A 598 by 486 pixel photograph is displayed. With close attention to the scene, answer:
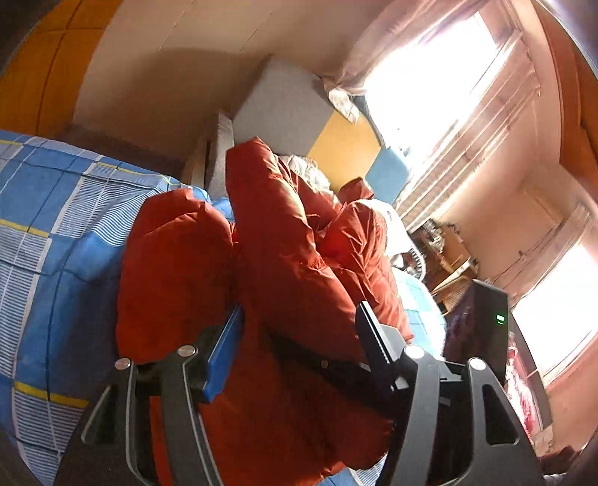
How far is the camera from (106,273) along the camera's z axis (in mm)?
160

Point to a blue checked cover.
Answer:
(49,238)

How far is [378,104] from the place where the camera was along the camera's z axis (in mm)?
1096

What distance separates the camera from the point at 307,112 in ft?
2.858

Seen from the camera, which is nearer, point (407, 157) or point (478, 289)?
point (478, 289)

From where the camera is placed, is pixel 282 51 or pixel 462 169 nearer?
pixel 282 51

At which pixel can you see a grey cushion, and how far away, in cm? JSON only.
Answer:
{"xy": [280, 104], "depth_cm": 80.9}

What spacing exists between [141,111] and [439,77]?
175.0 centimetres

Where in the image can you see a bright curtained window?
(441, 85)

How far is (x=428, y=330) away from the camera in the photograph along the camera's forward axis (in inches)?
22.39

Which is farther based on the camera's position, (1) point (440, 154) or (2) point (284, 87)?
(1) point (440, 154)

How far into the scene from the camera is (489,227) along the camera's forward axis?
253.6cm

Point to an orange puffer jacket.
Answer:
[283,260]

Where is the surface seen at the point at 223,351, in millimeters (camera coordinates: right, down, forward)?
(-30, 42, 80)

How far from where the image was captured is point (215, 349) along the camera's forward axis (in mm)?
76

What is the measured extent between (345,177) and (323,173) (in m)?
0.137

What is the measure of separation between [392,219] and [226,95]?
1.040 meters

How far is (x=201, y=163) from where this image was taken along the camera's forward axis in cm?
79.6

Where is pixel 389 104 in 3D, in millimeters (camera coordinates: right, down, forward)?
(587, -902, 1221)

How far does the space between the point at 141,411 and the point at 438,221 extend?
269.7 centimetres

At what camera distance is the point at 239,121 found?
78.7 cm
